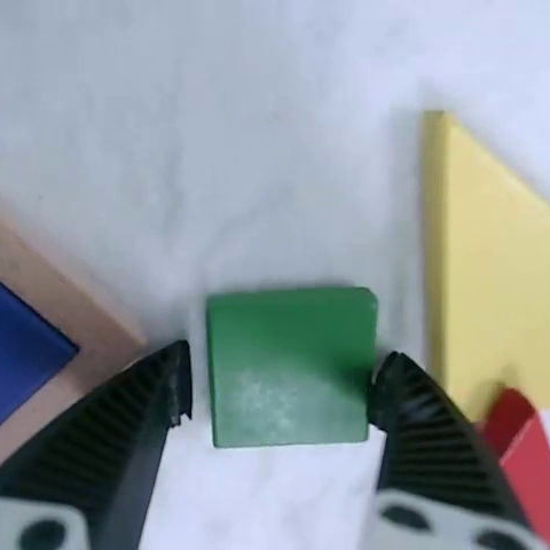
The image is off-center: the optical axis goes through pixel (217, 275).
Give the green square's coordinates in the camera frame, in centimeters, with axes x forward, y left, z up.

[10.9, -1.5, -1.6]

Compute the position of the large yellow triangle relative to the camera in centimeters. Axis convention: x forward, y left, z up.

[10.5, -5.7, 0.6]

